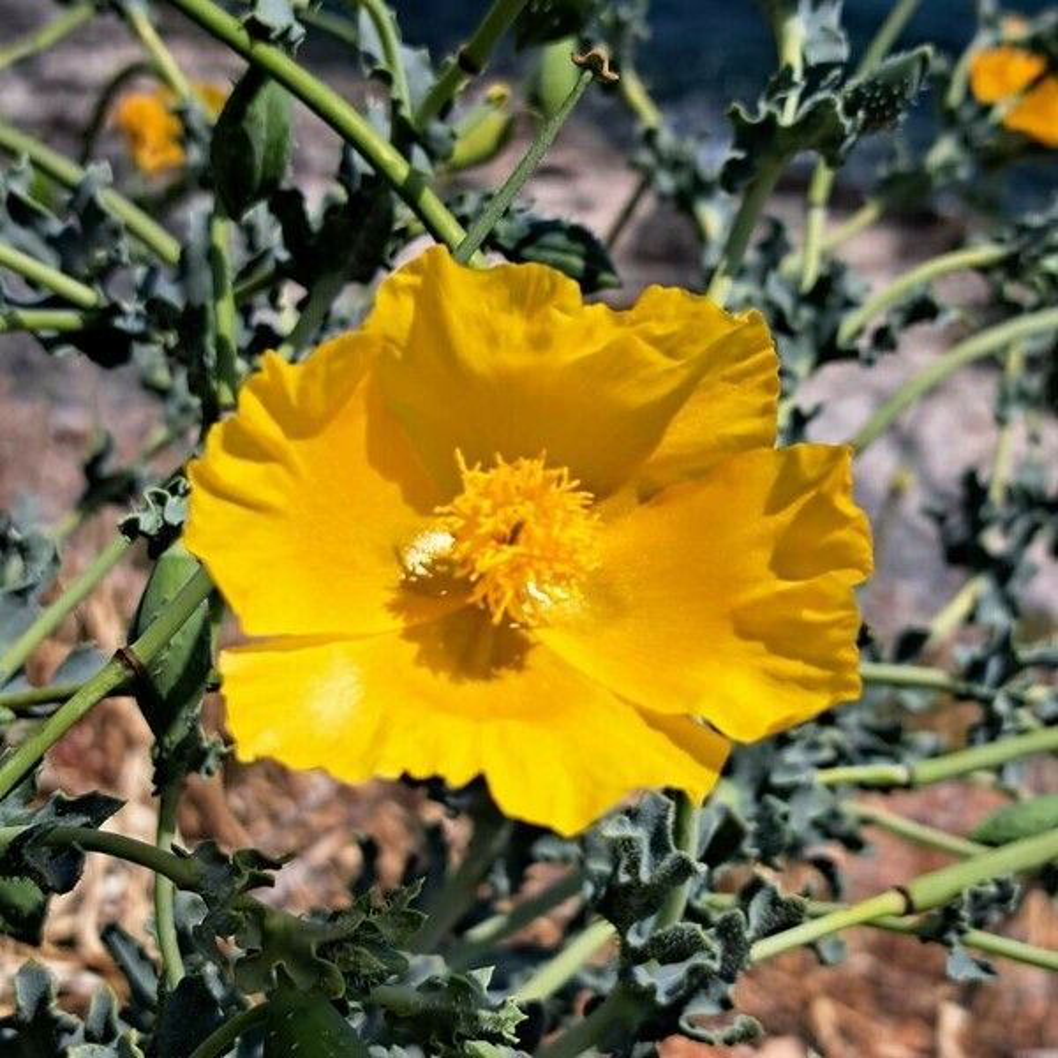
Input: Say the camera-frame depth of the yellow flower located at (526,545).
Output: 28.8 cm.
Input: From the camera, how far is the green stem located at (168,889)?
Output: 27.6 cm.
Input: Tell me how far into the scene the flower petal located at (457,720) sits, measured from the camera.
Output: 26.2 cm.
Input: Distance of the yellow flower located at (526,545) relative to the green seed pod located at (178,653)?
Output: 4.1 cm.
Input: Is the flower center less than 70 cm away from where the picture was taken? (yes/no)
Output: Yes.
